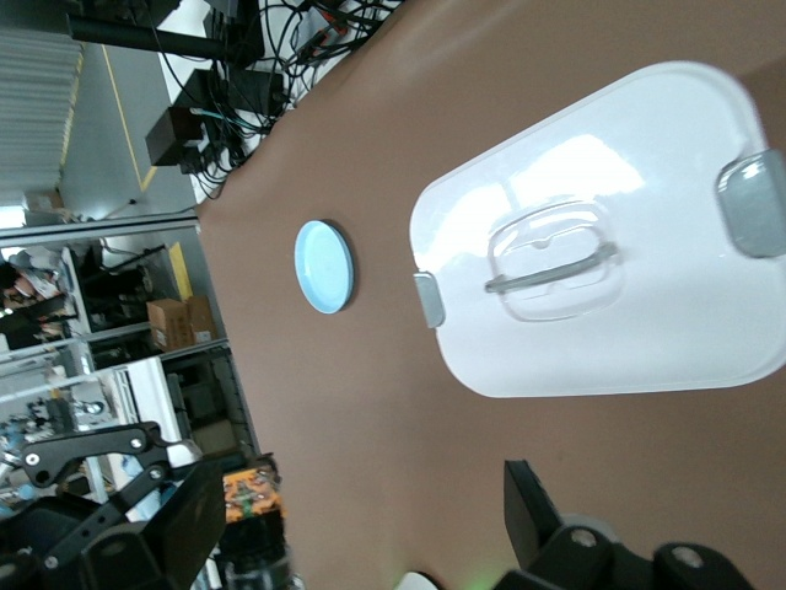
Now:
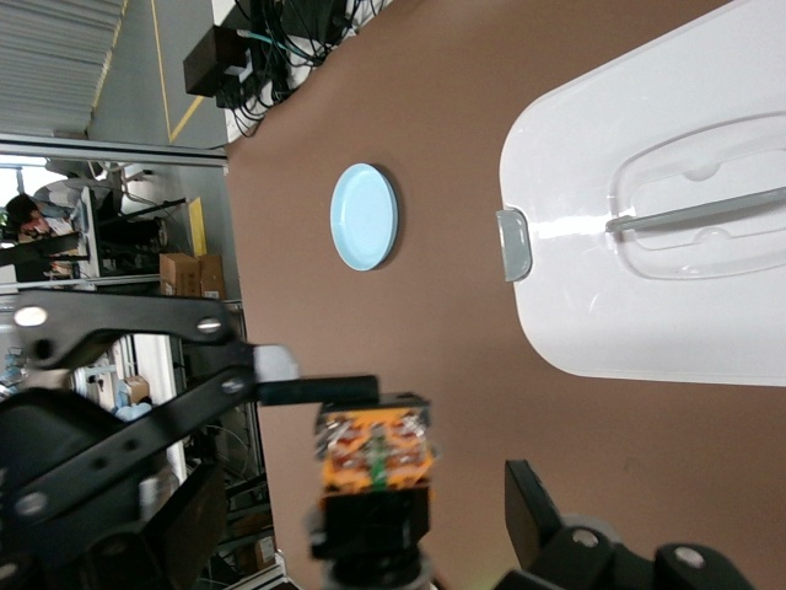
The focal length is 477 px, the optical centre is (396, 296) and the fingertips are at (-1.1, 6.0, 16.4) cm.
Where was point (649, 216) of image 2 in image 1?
[512, 280]
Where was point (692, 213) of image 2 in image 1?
[538, 277]
